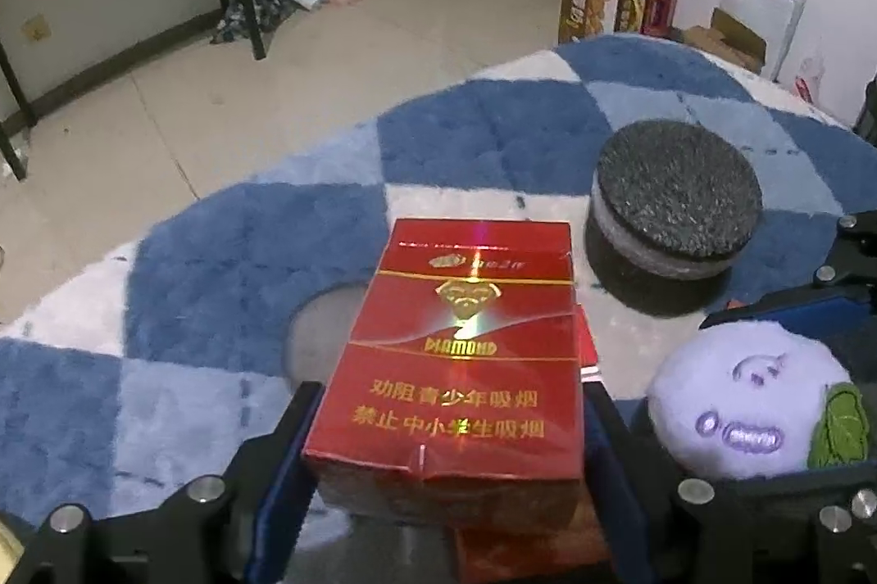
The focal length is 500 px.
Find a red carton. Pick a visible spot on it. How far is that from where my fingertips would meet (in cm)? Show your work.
Where the fingertips would meet: pixel (448, 394), depth ≈ 13.1 cm
Red carton: pixel (451, 411), depth ≈ 9.3 cm
Forward = object depth − fingertip depth = 9.3 − 13.1 = -3.8 cm
Right of the fingertips ≈ 0.1 cm
Down from the fingertips ≈ -0.6 cm
Distance = √(forward² + right² + down²) = √((-3.8)² + 0.1² + (-0.6)²) = 3.8 cm
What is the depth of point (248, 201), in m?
0.243
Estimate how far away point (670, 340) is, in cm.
20.1
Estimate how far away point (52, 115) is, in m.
1.263
